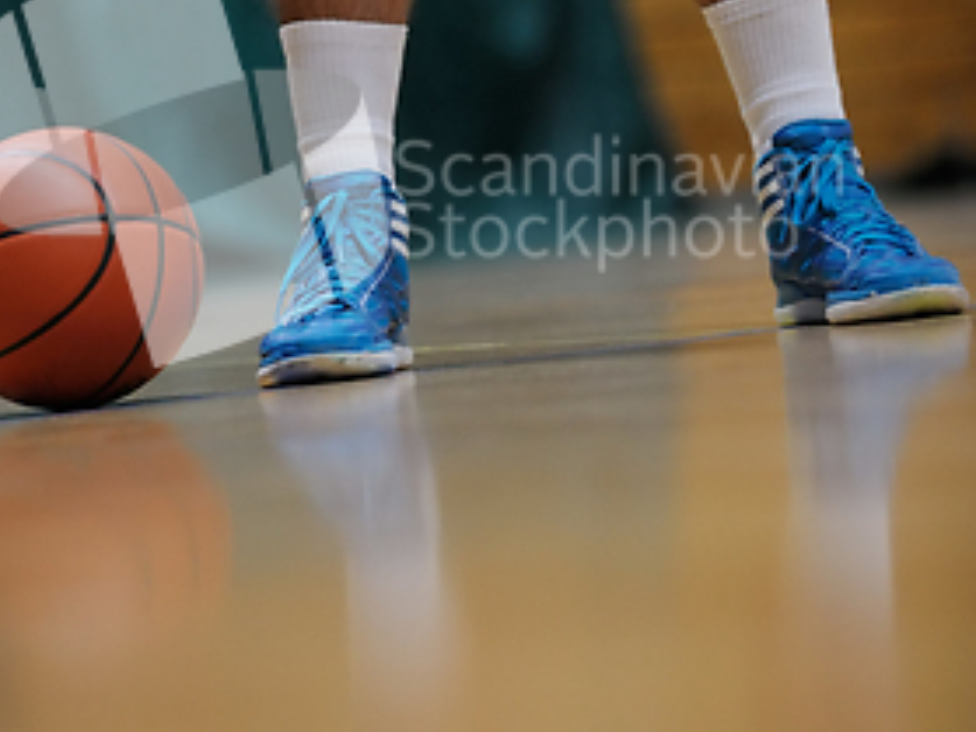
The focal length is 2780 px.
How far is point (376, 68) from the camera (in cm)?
259.1
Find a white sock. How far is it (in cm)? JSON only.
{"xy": [778, 54], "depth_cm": 259.4}
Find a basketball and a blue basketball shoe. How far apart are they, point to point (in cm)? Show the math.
Basketball: pixel (61, 267), depth ≈ 231.0 cm
Blue basketball shoe: pixel (841, 236), depth ≈ 244.9 cm
Gap across the image ≈ 67.1 cm
Depth gap = 244.9 - 231.0 = 13.9 cm
Straight-line distance = sqrt(gap across the image^2 + depth gap^2) = sqrt(67.1^2 + 13.9^2) = 68.5 cm
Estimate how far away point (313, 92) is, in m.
2.581
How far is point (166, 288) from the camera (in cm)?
238.8
